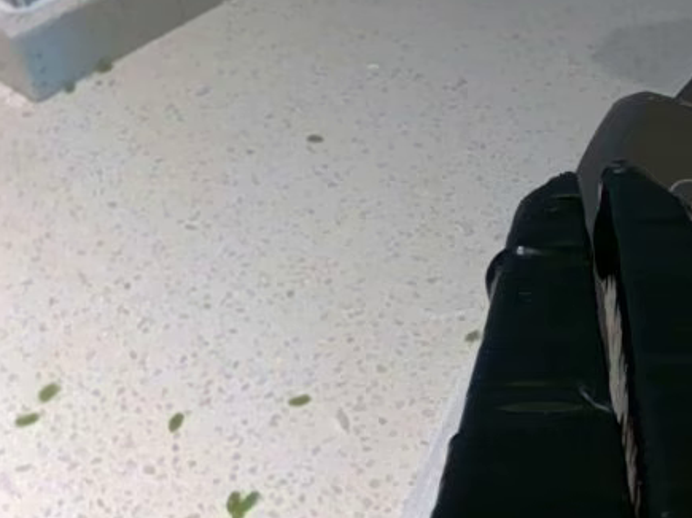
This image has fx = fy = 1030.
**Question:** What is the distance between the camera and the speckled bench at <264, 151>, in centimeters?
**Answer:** It's roughly 53.4 centimeters from the lens.

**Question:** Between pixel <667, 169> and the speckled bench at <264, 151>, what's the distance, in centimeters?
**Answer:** Estimated: 36.8 centimeters.

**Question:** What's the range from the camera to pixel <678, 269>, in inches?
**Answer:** Pixel <678, 269> sits about 4.3 inches away.

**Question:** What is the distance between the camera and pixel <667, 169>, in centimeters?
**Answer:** The depth is 18.1 centimeters.

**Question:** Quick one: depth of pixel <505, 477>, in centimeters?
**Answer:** 8.5 centimeters, roughly.

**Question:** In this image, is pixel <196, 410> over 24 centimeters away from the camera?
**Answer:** Yes

